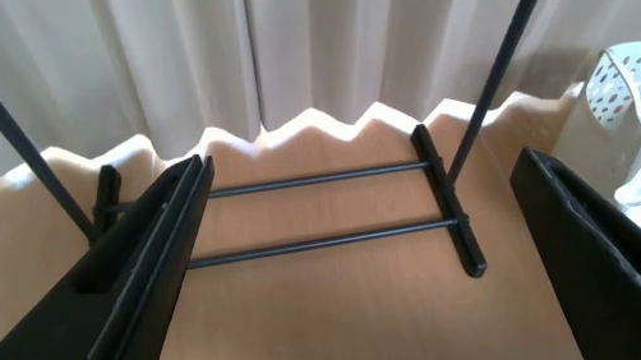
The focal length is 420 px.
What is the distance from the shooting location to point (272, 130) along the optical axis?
1.027m

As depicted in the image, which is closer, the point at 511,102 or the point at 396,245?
the point at 396,245

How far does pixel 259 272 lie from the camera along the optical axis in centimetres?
85.7

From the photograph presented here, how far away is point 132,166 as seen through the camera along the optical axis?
1016 mm

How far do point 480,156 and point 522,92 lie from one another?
25.7 centimetres

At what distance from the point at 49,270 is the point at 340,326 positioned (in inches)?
23.72

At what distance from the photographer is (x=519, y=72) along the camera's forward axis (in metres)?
1.063

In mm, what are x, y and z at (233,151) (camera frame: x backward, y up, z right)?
(-1054, 73, -217)

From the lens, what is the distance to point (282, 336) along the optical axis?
78.0 centimetres

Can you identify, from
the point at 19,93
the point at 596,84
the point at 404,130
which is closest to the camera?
the point at 596,84

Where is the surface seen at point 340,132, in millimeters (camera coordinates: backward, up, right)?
(-1098, 126, 53)

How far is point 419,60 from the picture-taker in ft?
3.128

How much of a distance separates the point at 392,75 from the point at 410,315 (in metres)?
0.564

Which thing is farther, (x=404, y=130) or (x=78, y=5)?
(x=404, y=130)

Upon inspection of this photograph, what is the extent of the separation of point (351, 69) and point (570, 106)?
2.256ft

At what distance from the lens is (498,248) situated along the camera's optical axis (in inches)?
35.14

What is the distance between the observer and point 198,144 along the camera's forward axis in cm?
104.0

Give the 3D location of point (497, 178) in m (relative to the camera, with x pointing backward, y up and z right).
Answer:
(-1.014, 0.005, 0.435)

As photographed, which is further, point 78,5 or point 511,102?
point 511,102

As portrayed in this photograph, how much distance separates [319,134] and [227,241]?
0.374 metres

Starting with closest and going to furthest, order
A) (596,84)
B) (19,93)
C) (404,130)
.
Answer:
(596,84) → (19,93) → (404,130)

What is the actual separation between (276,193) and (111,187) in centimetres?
37.1

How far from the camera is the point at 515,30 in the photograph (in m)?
0.613
